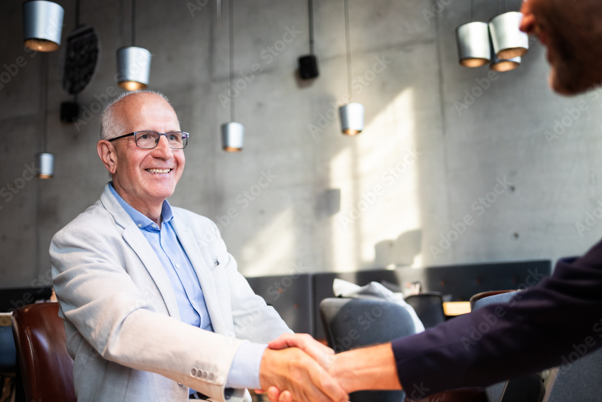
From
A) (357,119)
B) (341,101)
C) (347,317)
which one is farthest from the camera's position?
(341,101)

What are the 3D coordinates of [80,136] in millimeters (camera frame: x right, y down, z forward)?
(-2854, -840, 6858)

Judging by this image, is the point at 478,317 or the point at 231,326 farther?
the point at 231,326

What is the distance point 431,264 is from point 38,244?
5.00 m

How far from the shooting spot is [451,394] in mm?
2341

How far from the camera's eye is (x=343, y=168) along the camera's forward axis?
5.60 metres

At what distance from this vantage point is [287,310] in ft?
17.6

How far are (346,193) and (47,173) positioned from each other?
3376mm

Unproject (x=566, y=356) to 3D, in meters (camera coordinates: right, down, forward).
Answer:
(0.43, 0.25, 0.85)

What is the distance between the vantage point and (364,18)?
224 inches

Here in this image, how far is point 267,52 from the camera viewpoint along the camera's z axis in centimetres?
603

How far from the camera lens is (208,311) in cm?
142

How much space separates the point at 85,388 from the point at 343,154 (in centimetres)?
464

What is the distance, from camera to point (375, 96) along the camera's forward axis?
5519mm

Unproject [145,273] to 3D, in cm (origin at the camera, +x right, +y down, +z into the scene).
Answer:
(-39, 18, 130)

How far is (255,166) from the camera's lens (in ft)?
19.5

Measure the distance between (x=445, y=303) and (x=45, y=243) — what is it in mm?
5481

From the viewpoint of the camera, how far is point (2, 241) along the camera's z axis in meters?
7.10

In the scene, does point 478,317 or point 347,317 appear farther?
point 347,317

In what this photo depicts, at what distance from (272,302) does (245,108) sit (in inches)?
87.0

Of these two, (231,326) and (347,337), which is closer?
(231,326)

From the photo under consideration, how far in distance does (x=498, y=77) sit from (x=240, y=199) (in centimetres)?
296

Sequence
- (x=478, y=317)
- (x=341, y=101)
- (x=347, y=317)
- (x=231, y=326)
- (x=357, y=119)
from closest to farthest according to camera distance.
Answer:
1. (x=478, y=317)
2. (x=231, y=326)
3. (x=347, y=317)
4. (x=357, y=119)
5. (x=341, y=101)
